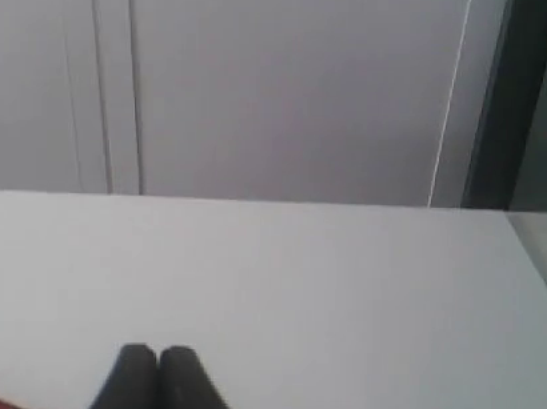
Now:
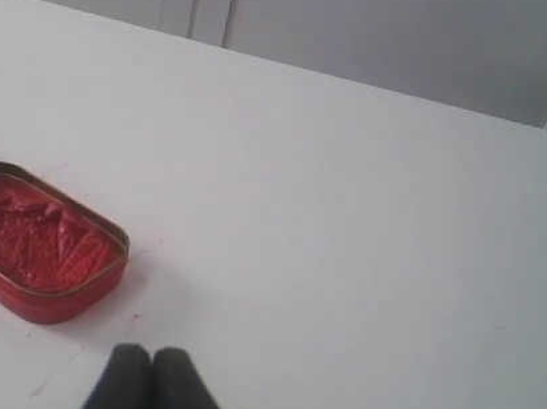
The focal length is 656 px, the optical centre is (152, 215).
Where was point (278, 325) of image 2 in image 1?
out of view
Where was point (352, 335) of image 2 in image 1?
out of view
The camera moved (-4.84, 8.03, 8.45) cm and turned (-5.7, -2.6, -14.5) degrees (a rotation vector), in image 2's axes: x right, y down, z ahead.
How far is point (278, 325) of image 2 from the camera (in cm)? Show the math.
Match in image 1: out of view, so can't triangulate
Estimated depth: about 38.5 cm
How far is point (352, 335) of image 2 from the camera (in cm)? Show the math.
Match in image 1: out of view, so can't triangulate
Estimated depth: about 38.5 cm
